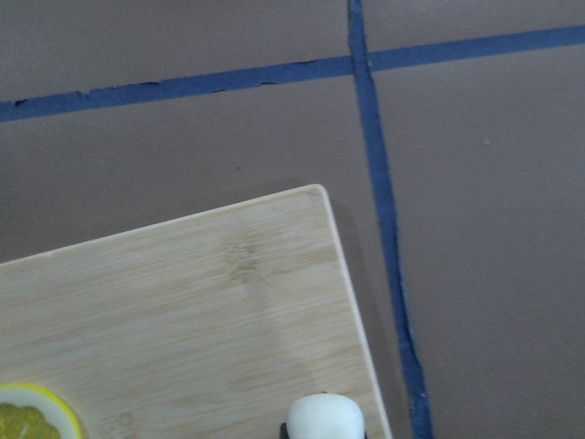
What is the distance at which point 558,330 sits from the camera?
199 mm

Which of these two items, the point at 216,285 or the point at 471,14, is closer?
the point at 216,285

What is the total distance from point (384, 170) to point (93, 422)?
0.17 metres

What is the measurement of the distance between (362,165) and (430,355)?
0.09 meters

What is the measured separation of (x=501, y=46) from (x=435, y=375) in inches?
6.44

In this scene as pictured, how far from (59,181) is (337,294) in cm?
13.6

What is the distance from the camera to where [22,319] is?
176 mm

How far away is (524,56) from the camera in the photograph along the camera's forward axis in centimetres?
21.2

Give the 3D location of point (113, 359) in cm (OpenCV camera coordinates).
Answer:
(-7.4, 5.7, 17.6)

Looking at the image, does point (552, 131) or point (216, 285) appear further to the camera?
point (552, 131)

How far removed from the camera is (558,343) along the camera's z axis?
0.20m

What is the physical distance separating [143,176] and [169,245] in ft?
0.12

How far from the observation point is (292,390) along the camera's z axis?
0.583 feet

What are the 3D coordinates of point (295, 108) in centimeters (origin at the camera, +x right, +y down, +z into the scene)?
(0.1, -5.5, 20.4)

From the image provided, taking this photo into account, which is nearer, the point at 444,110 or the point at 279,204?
the point at 279,204

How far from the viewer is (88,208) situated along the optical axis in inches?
7.64

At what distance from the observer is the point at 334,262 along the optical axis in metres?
0.18

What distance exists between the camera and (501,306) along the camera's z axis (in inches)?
7.81

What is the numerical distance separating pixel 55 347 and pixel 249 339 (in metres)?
0.08

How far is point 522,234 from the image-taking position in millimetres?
203

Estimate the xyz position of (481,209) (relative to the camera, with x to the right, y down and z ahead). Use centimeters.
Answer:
(9.0, -0.6, 20.3)
